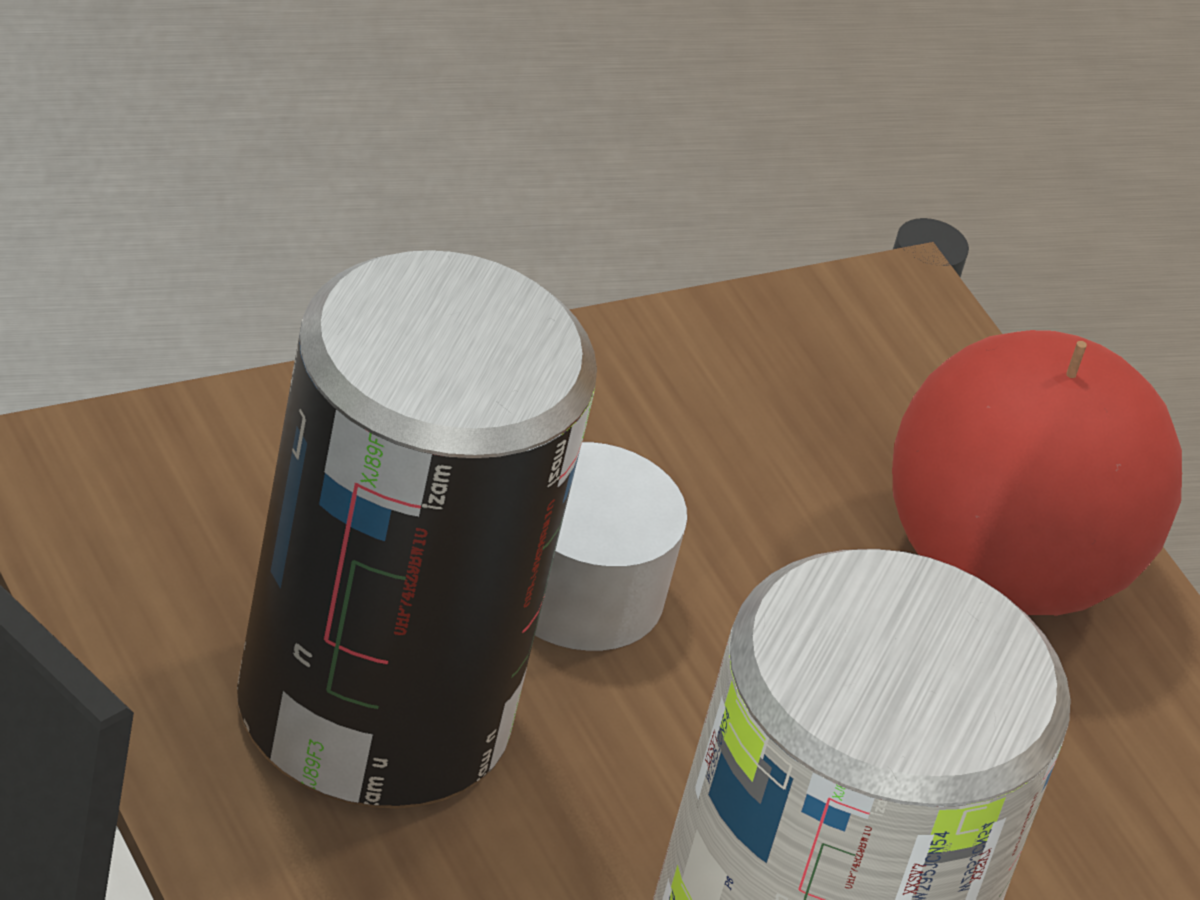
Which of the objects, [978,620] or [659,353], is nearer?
[978,620]

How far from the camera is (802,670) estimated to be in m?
0.86

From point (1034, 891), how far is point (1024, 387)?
125 mm

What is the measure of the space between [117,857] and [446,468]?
0.51 meters

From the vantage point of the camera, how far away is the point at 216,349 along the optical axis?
2.60m

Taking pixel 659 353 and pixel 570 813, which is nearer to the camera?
pixel 570 813

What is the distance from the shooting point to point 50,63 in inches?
109.33

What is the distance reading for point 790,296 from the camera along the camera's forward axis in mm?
1124

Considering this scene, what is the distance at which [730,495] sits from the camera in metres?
1.06

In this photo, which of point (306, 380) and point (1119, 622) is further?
point (1119, 622)

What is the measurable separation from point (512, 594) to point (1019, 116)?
6.748ft

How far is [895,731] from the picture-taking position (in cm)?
85.3

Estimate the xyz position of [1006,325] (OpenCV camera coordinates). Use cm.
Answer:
(27.3, -8.4, 275.8)

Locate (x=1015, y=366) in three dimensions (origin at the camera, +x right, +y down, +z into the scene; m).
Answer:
(0.103, -0.021, 1.016)

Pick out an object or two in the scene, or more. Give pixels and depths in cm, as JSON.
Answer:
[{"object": "can", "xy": [412, 525], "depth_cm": 89.3}]

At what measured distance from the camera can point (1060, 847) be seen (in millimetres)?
990

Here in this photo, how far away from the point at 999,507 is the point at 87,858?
312 millimetres

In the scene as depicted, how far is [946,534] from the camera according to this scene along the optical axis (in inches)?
39.96
